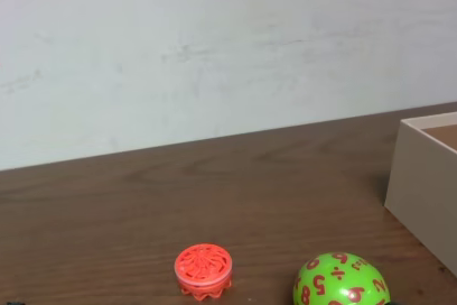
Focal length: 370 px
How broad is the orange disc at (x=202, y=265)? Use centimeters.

About 5 centimeters across.

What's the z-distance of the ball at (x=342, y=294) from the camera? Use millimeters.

Depth: 235 millimeters.

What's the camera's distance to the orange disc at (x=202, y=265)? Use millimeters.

About 322 millimeters.

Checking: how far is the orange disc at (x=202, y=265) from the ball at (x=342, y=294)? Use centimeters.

I get 12 centimeters.

